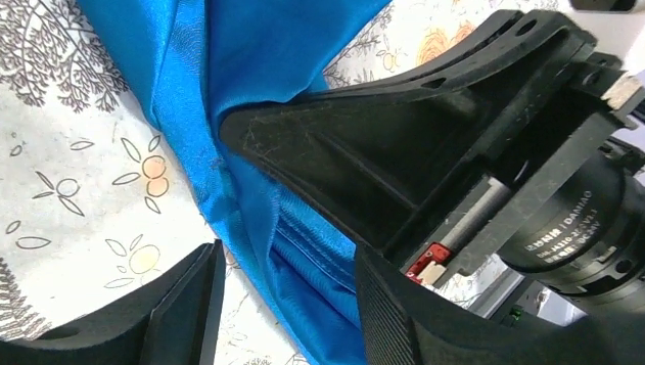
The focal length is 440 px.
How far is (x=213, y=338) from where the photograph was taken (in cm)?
12.3

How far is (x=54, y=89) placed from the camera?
0.13 m

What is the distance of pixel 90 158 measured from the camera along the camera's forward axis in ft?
0.48

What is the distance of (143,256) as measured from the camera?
0.548 ft

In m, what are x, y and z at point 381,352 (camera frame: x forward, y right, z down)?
(0.098, 0.013, 0.038)

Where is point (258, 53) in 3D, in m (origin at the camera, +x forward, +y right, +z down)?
(0.157, -0.023, -0.046)

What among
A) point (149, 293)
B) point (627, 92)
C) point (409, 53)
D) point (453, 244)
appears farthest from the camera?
point (409, 53)

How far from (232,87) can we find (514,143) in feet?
0.33

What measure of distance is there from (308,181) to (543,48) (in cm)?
9.0

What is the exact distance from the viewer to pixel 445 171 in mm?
158

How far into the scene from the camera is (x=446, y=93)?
0.15 m

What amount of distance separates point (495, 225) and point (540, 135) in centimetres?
3.4

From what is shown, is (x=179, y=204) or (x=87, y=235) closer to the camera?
(x=87, y=235)

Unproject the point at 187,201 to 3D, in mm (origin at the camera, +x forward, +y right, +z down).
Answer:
(177, -55, 8)

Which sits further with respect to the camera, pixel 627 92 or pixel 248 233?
pixel 248 233

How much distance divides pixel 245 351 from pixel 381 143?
5.05 inches

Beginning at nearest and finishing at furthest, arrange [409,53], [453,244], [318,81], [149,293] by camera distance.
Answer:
[149,293], [453,244], [318,81], [409,53]

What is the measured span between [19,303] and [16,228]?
0.085ft

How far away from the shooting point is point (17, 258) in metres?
0.13

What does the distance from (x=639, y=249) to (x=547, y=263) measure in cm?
3.2

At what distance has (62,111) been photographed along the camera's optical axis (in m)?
0.14

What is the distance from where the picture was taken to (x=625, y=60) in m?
0.16
